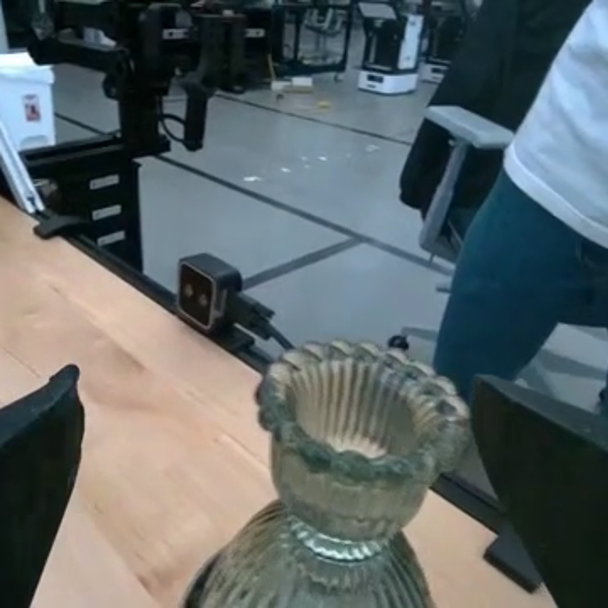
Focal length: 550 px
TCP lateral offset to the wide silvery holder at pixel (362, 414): 16 millimetres right.
